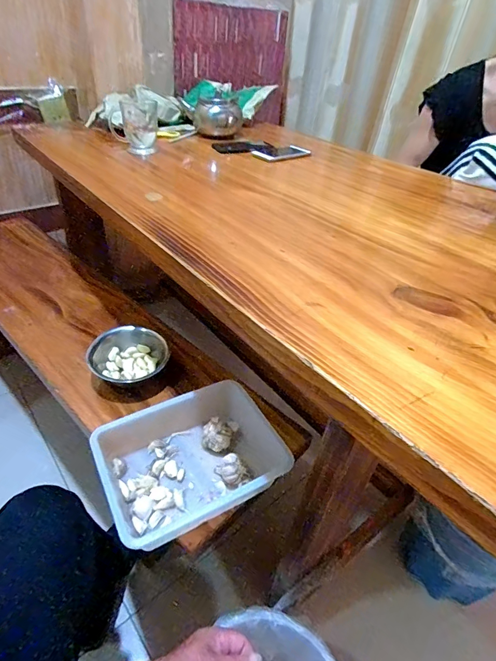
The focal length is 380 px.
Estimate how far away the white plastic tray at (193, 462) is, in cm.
61.6
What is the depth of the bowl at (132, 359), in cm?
78.5
